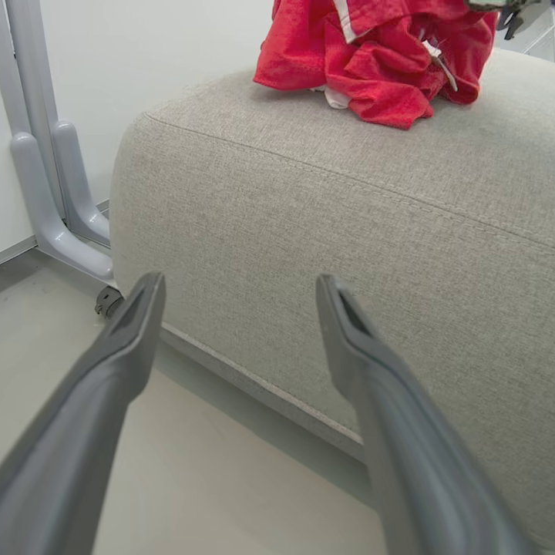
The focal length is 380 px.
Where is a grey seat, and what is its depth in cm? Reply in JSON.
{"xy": [429, 253], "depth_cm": 24.0}
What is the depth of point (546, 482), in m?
0.251
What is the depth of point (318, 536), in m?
0.369
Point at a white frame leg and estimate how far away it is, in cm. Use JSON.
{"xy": [43, 154], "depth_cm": 55.1}
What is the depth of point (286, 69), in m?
0.303
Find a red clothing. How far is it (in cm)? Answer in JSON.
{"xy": [375, 55], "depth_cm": 27.7}
